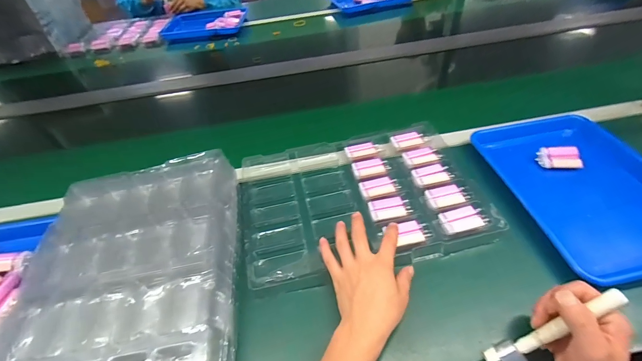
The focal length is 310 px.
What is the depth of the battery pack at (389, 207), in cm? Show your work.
Edges: (370, 213), (410, 206)
Physical size ≈ 6.9 cm
Apparent size = sqrt((410 - 370)^2 + (213 - 206)^2) = 41 px
Distance = focal length * physical size / apparent size = 310 * 6.9 / 41 = 52.2 cm
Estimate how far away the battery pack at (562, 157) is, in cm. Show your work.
Edges: (535, 159), (582, 159)
Physical size ≈ 8.6 cm
Apparent size = 582 - 535 = 47 px
Distance = focal length * physical size / apparent size = 310 * 8.6 / 47 = 56.7 cm
